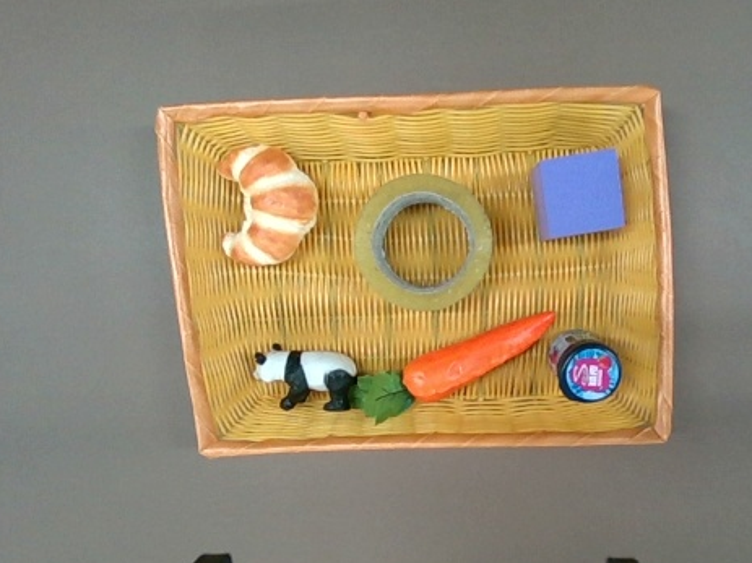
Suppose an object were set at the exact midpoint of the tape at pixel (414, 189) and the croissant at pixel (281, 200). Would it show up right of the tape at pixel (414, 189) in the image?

No.

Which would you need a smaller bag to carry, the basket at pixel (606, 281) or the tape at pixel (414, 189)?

The tape.

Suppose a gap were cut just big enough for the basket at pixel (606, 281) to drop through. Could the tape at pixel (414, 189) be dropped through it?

Yes.

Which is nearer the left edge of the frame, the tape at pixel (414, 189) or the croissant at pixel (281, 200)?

The croissant.

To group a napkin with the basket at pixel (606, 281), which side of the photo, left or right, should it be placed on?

Right.

